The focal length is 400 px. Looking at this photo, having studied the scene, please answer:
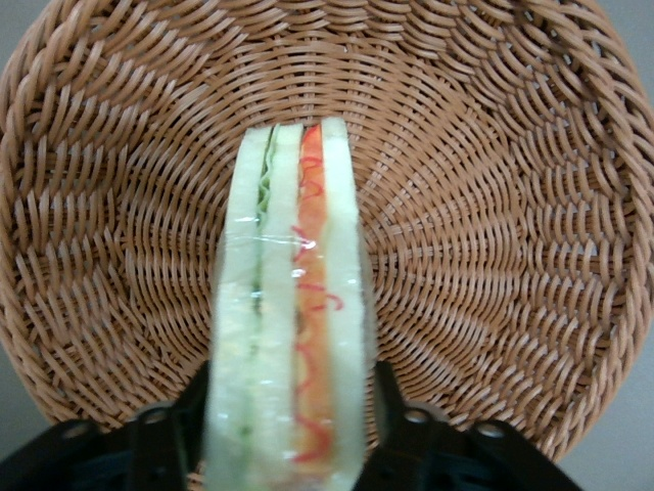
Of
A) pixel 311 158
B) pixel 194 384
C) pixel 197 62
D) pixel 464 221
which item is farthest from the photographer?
pixel 464 221

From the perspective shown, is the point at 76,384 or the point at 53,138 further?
the point at 76,384

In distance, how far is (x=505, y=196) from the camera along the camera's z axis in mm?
202

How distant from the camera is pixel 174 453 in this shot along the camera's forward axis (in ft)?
0.302

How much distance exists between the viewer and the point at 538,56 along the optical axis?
0.158 meters

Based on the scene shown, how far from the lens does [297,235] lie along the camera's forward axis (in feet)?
0.461

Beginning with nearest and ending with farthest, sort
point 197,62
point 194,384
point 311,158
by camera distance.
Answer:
point 194,384 < point 311,158 < point 197,62

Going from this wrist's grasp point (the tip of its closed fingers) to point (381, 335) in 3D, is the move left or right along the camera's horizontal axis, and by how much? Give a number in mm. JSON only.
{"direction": "right", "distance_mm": 41}

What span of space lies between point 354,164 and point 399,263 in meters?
0.057

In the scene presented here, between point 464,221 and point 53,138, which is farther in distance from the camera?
point 464,221

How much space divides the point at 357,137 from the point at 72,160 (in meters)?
0.131

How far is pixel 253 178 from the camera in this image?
0.158 metres

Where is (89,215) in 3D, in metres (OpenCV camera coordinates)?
(-0.119, -0.018, 0.195)

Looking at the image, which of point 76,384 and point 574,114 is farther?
point 76,384

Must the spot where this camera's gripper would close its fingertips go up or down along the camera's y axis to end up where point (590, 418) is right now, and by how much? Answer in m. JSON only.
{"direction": "down", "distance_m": 0.026}

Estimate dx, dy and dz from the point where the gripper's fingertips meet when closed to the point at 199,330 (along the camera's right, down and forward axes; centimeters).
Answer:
(-6.1, -0.8, 5.8)

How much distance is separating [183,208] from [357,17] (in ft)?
0.404

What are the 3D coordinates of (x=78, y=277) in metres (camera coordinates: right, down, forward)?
(-0.125, 0.013, 0.196)

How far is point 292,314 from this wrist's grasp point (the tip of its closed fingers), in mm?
48

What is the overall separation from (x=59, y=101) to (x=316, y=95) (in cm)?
10.9

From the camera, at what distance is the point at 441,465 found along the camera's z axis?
0.331ft

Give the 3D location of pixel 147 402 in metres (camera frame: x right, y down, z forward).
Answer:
(-0.099, 0.082, 0.213)

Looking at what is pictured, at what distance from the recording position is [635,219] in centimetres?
16.4

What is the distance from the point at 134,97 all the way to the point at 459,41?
5.77 inches

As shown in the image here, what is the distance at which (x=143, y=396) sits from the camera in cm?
21.3

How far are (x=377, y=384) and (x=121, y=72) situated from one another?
0.536 feet

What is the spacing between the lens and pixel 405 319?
0.218 metres
